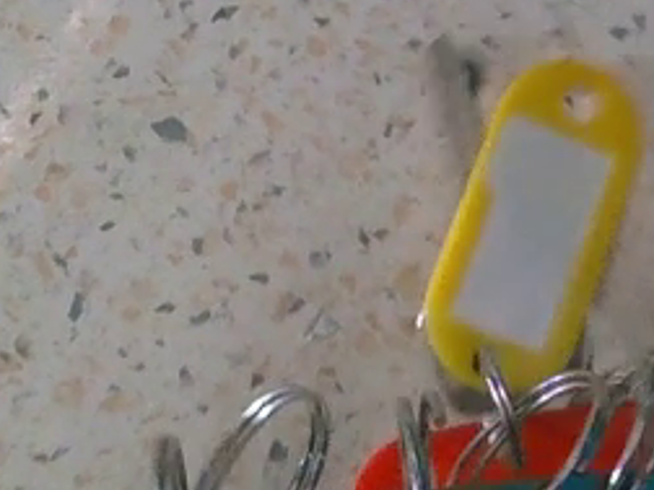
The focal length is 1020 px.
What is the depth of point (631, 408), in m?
0.139
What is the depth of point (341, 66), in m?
0.148
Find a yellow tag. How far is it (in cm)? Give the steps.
Location: (525, 255)
Endpoints: (463, 202), (605, 251)
Span in the image = √((605 - 463)² + (251 - 202)²) = 150 px
True span ≈ 2.2 cm
Distance from the camera = focal length × true span / span in the image = 1020 × 2.2 / 150 = 15.0 cm
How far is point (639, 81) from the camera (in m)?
0.149
